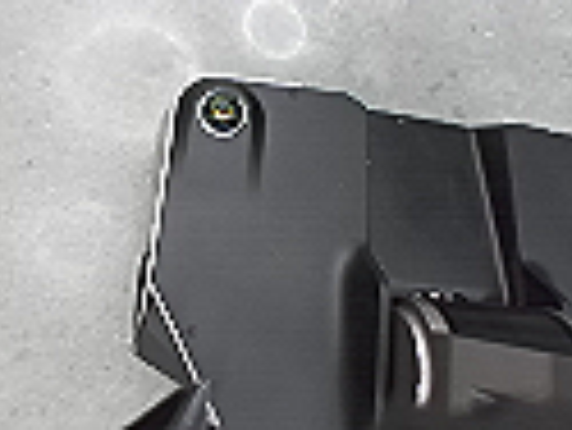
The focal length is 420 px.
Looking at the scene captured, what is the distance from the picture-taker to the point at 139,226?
2.390 feet

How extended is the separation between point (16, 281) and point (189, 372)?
44.8 centimetres

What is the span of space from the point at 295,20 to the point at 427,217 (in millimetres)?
548

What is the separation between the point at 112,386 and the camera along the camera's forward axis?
68.1cm

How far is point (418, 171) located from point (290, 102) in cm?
19.7

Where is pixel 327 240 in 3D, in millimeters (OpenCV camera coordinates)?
(44, 27, 452)

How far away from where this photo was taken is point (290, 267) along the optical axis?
17.16 inches

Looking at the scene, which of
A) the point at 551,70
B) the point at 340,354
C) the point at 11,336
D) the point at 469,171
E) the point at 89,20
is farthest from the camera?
the point at 551,70

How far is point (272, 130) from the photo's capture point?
475mm

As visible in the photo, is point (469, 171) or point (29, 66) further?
point (29, 66)

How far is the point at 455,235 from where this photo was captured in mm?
538

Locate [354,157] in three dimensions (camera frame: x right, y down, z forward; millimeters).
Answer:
(79, -67, 489)

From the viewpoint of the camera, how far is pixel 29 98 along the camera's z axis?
2.368 ft

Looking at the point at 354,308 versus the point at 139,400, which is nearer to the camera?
the point at 354,308

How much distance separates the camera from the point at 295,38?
85.9cm

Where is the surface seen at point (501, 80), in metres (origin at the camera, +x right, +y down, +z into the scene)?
(0.473, -0.298, 0.941)

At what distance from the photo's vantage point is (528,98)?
0.95 metres

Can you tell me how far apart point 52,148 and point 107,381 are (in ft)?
1.35

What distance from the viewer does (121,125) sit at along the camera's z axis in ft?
2.45

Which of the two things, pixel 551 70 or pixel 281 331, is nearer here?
pixel 281 331

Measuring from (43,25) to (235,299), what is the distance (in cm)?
67.3

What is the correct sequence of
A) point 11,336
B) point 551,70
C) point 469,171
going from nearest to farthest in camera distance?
point 469,171
point 11,336
point 551,70
